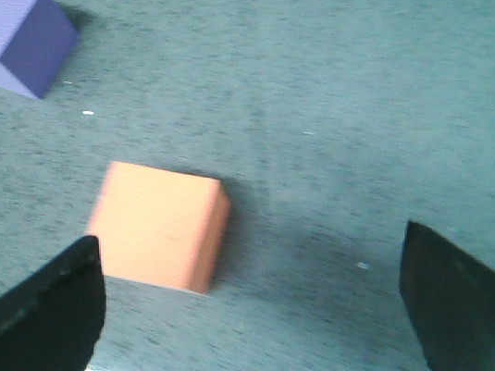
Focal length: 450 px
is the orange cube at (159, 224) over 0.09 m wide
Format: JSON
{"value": false}
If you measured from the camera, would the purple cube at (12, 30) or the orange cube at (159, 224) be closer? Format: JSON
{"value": "orange cube"}
